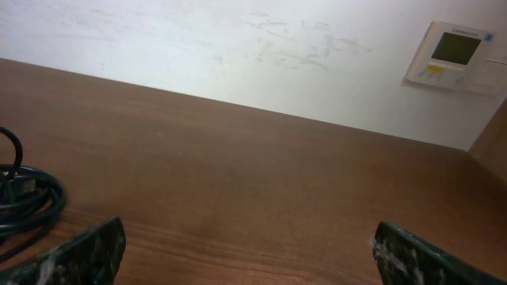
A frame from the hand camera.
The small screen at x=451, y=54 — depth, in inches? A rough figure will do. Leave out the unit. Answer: 22
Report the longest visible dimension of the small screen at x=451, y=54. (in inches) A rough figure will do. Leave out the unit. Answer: 3
